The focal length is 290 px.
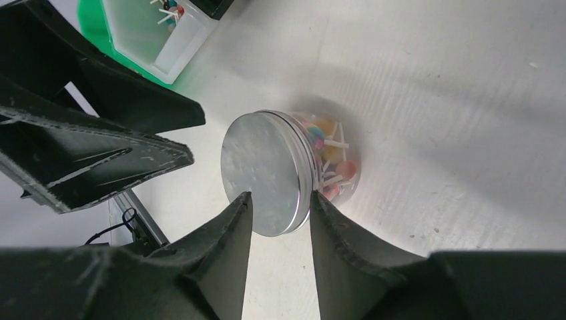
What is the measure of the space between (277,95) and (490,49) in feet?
0.520

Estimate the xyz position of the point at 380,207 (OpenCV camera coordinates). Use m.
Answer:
(0.068, 0.032, 0.203)

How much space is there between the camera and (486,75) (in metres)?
0.149

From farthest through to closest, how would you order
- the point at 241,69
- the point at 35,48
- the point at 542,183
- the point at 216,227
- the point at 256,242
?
1. the point at 256,242
2. the point at 241,69
3. the point at 35,48
4. the point at 542,183
5. the point at 216,227

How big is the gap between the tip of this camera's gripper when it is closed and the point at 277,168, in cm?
2.6

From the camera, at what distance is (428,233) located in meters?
0.181

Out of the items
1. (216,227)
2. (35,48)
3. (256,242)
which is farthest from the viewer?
(256,242)

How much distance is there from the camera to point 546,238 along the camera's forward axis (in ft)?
0.461

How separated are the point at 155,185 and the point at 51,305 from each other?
1.703ft

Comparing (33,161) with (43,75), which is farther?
(43,75)

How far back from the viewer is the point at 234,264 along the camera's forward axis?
9.5cm

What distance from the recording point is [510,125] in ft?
0.473

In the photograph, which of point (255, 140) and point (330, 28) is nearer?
point (255, 140)

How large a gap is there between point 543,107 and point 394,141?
2.92 inches

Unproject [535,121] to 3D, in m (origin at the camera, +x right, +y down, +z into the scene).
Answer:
(0.122, -0.020, 0.138)

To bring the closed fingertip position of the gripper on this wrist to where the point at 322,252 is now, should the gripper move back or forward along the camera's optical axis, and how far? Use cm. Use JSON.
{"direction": "back", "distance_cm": 5.0}

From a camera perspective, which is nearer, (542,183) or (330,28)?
(542,183)

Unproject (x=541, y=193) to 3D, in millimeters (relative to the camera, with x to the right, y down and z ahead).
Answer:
(126, 15, 139)

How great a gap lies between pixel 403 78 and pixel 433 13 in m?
0.038

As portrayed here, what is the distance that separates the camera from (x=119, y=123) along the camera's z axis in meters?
0.211

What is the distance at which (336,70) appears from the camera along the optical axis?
213 mm

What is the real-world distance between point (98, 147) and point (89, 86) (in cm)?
5.8

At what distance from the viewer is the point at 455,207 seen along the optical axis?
168 mm

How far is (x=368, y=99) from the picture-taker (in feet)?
0.649

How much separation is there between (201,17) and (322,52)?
12.2 centimetres

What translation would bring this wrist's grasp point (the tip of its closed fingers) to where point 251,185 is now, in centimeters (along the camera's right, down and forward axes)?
(-2.0, -0.3, 4.1)

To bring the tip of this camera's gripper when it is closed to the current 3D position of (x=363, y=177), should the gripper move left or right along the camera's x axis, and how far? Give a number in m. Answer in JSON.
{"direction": "right", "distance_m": 0.059}
